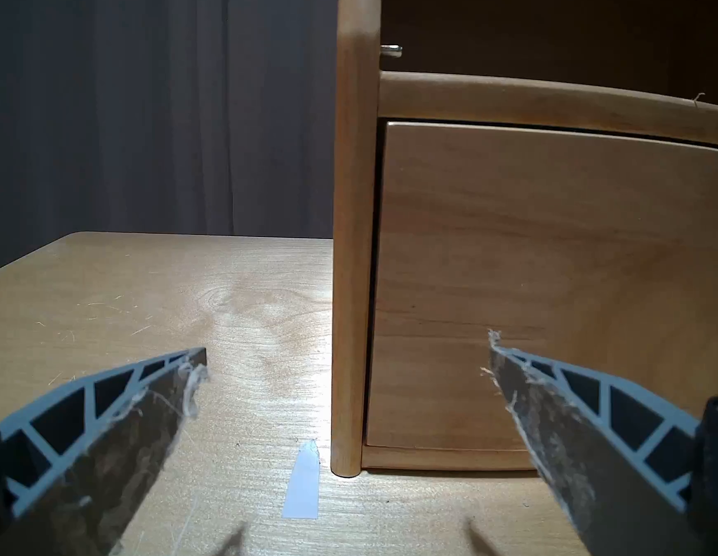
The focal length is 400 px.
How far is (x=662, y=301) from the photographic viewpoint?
0.495 feet

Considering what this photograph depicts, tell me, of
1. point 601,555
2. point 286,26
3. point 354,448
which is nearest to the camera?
point 601,555

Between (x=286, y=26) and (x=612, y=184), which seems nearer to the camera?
(x=612, y=184)

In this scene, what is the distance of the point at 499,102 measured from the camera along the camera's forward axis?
0.417 feet

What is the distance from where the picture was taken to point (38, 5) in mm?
654

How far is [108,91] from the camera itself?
0.72 m

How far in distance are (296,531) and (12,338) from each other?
0.897 feet

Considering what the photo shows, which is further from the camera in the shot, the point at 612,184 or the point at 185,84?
the point at 185,84

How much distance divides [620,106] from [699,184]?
1.77 inches

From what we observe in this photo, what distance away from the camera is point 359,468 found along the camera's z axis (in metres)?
0.19

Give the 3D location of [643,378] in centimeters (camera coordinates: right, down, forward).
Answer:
(12.5, 4.6, 16.5)

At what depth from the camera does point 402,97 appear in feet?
0.42

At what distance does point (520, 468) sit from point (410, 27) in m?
0.38

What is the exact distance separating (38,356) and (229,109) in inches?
22.94

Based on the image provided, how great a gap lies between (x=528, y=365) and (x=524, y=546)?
12.0 centimetres

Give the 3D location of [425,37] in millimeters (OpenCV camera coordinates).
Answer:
(67, -239, 372)

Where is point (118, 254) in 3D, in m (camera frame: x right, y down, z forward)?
(-0.291, -0.026, 0.462)

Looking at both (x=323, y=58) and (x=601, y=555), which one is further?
(x=323, y=58)

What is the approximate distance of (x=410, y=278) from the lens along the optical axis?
0.493 feet

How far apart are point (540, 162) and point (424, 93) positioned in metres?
0.05

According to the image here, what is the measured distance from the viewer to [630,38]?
37.8 centimetres

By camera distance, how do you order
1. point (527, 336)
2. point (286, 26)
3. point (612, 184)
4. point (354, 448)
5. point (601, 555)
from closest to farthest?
point (601, 555) → point (612, 184) → point (527, 336) → point (354, 448) → point (286, 26)

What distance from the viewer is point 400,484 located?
0.624 ft
